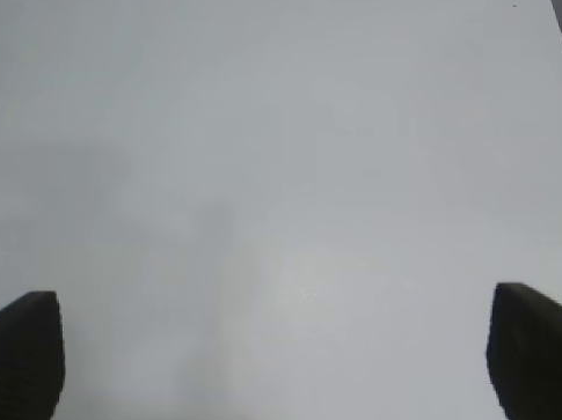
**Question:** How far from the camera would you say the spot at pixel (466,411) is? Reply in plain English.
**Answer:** It's roughly 0.398 meters from the lens.

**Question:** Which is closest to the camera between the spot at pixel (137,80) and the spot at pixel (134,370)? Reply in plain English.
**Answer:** The spot at pixel (134,370) is nearer the lens.

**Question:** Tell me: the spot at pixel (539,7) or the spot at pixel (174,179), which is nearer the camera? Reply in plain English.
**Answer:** That would be the spot at pixel (174,179).

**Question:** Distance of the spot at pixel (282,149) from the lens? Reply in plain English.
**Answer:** Roughly 0.512 meters from the viewpoint.

